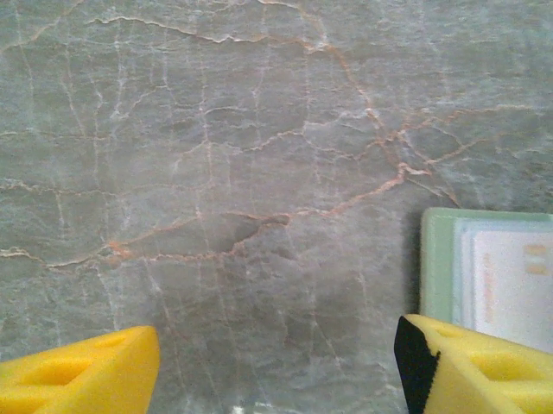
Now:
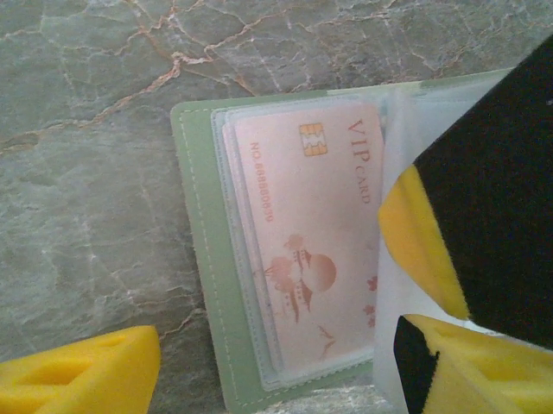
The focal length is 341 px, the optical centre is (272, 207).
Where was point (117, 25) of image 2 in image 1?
[360, 134]
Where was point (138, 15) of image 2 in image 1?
[377, 127]
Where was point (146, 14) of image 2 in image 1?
[383, 127]
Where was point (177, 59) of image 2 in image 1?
[402, 168]
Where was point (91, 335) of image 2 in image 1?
[304, 388]
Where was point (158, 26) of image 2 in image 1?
[391, 139]
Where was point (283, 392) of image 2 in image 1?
out of view
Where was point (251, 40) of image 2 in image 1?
[465, 159]
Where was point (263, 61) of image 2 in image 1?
[472, 179]
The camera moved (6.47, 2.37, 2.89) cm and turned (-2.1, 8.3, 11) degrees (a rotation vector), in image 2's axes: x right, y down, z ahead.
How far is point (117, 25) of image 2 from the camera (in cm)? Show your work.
In image 1: (360, 134)
Lens distortion: small
Without the rotation = (360, 134) rotated by (2.1, -8.3, -11) degrees = (293, 112)
Shift in x = 293 − 117 = 176 px
Pixels from centre = 293 − 272 = 21 px
Depth = (focal length × move right − pixels from centre × move ahead) ÷ shift = (341 × 6.47 − 21 × 2.89) ÷ 176 = (2206.27 − 60.69) ÷ 176 = 2145.58 ÷ 176 = 12.2 cm
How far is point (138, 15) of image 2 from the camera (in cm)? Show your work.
In image 1: (377, 127)
Lens distortion: small
Without the rotation = (377, 127) rotated by (2.1, -8.3, -11) degrees = (308, 103)
Shift in x = 308 − 138 = 170 px
Pixels from centre = 308 − 272 = 36 px
Depth = (focal length × move right − pixels from centre × move ahead) ÷ shift = (341 × 6.47 − 36 × 2.89) ÷ 170 = (2206.27 − 104.04) ÷ 170 = 2102.23 ÷ 170 = 12.4 cm
